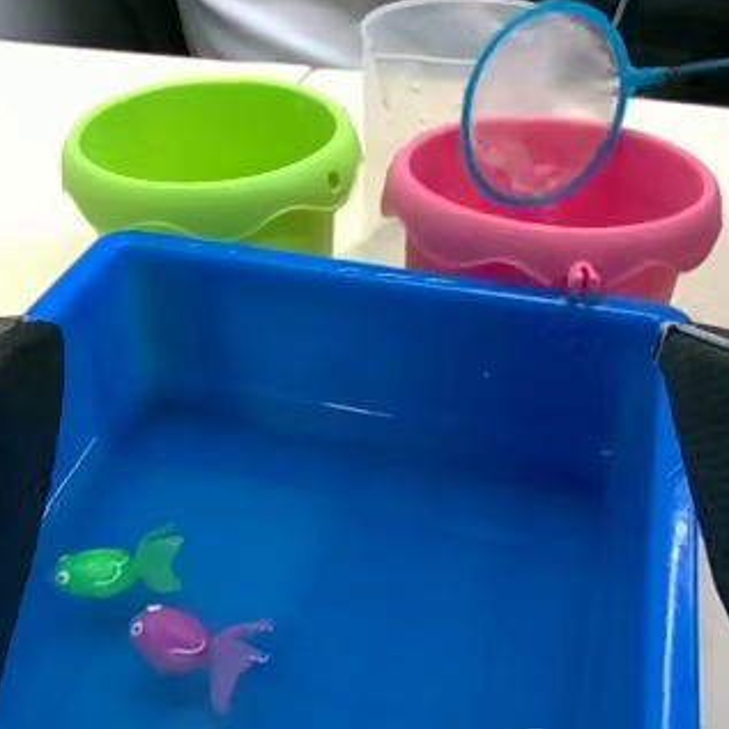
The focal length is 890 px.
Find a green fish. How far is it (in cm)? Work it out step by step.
Position in the image: (100, 571)
Opposite edges: (59, 567), (174, 558)
Apparent size = √((174 - 59)² + (567 - 558)²) = 115 px
Actual size ≈ 3.3 cm
Depth = focal length · actual size / apparent size = 890 · 3.3 / 115 = 25.5 cm
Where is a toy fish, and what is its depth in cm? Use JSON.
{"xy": [178, 645], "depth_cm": 23.4}
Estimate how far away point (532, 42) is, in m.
0.30
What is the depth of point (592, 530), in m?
0.27
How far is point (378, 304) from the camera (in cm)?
27.9
